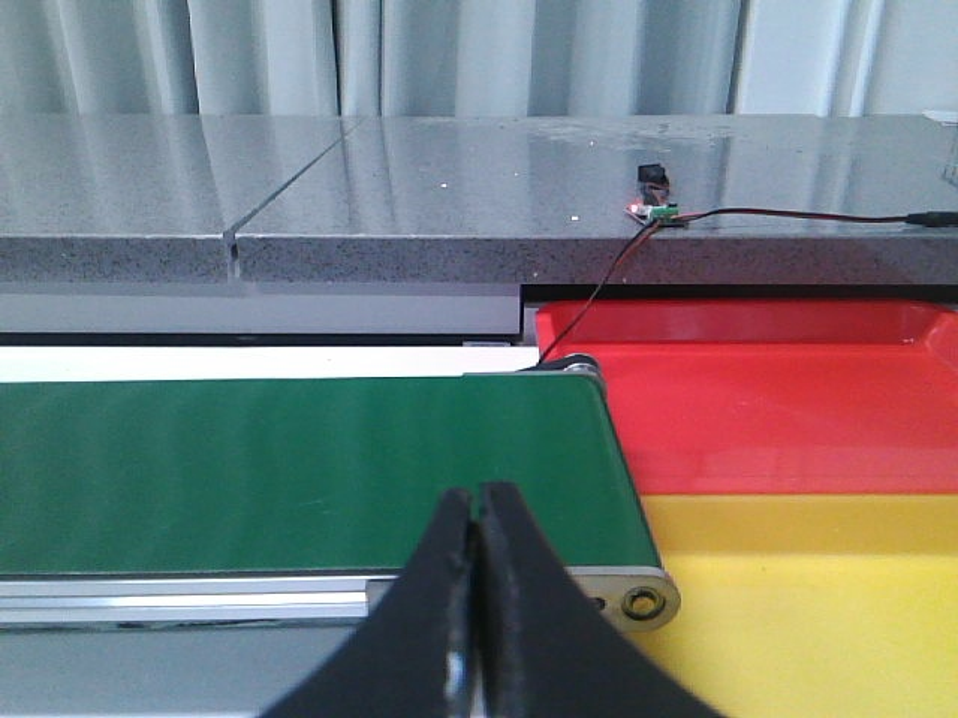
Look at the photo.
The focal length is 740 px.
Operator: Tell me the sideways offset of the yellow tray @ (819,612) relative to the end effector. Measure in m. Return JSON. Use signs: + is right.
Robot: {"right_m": 0.152}
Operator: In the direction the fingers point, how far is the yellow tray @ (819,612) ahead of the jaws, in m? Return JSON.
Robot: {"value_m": 0.175}
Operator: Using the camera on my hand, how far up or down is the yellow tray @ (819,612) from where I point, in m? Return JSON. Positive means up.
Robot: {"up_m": -0.162}
